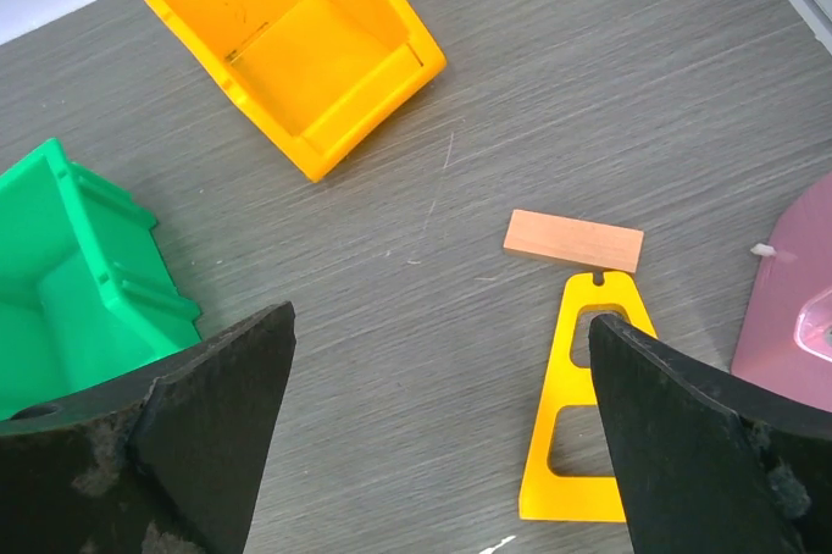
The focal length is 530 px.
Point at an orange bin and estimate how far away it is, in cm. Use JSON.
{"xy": [308, 38], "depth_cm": 41.7}
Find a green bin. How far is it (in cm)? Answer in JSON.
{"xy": [60, 310], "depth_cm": 38.8}
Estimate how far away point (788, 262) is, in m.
0.245
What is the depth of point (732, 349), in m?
0.272
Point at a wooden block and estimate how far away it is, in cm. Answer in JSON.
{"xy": [559, 239], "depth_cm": 30.1}
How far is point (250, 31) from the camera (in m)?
0.423
